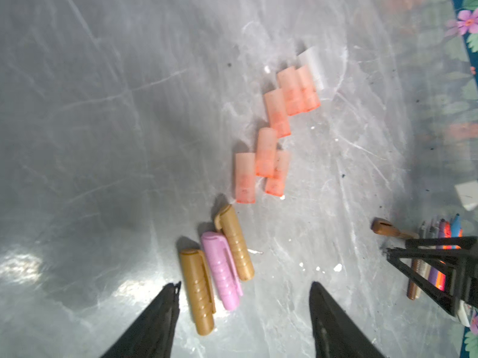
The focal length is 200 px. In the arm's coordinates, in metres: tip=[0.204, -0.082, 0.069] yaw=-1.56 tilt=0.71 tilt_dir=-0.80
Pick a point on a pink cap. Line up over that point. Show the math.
Pink cap: at (217, 248)
Where the gripper would land: (201, 258)
Error right in the image ~ 0.010 m
Error up in the image ~ 0.005 m
Image right, in the arm's axes = (cos(yaw), sin(yaw)) = (cos(-1.56), sin(-1.56)) = (0.011, -1.000)
Image up, in the arm's axes = (-sin(yaw), cos(yaw)) = (1.000, 0.011)
Move = error right * image right + error up * image up = 0.010 * (0.011, -1.000) + 0.005 * (1.000, 0.011) = (0.005, -0.010) m
Target = tip + move = (0.204, -0.082) + (0.005, -0.010) = (0.209, -0.092) m
Distance to move = sqrt(0.005**2 + (-0.010)**2) = 0.011 m
Lined up before the move (within 0.02 m)? 0.011 < 0.02, so yes
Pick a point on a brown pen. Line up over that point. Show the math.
Brown pen: at (227, 225)
Where the gripper would land: (201, 258)
Error right in the image ~ 0.018 m
Error up in the image ~ 0.020 m
Image right, in the arm's axes = (cos(yaw), sin(yaw)) = (cos(-1.56), sin(-1.56)) = (0.011, -1.000)
Image up, in the arm's axes = (-sin(yaw), cos(yaw)) = (1.000, 0.011)
Move = error right * image right + error up * image up = 0.018 * (0.011, -1.000) + 0.020 * (1.000, 0.011) = (0.020, -0.018) m
Target = tip + move = (0.204, -0.082) + (0.020, -0.018) = (0.224, -0.100) m
Distance to move = sqrt(0.020**2 + (-0.018)**2) = 0.027 m
Lined up before the move (within 0.02 m)? 0.027 >= 0.02, so no
